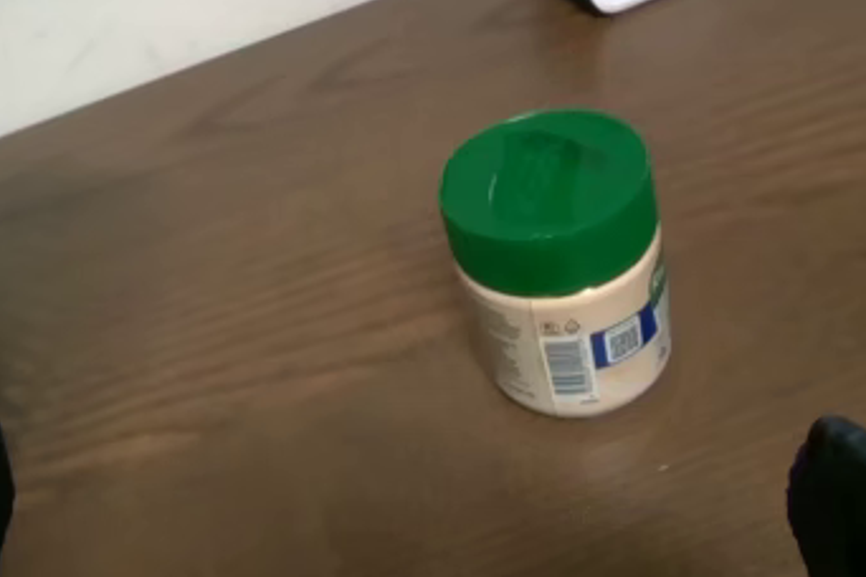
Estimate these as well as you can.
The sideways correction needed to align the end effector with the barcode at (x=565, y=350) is 2.1 in right.
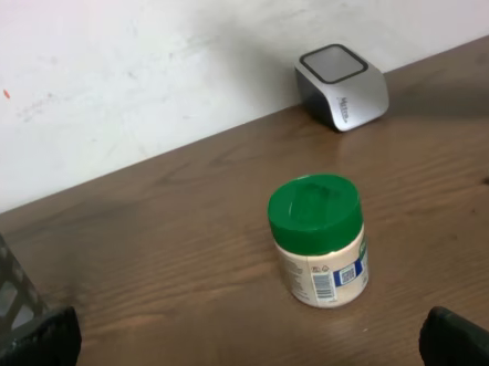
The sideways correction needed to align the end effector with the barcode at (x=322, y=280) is 2.1 in right.
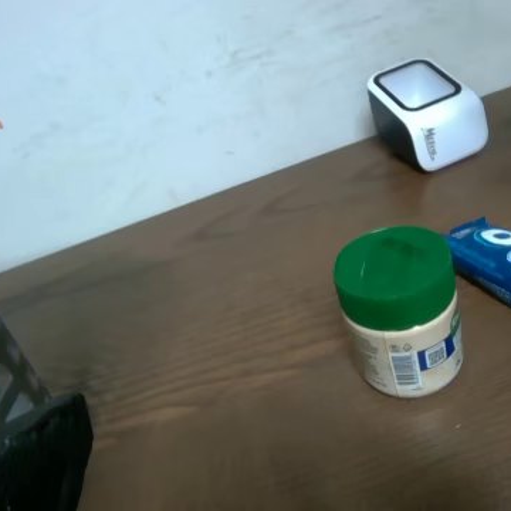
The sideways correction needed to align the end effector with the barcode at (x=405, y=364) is 2.2 in right.
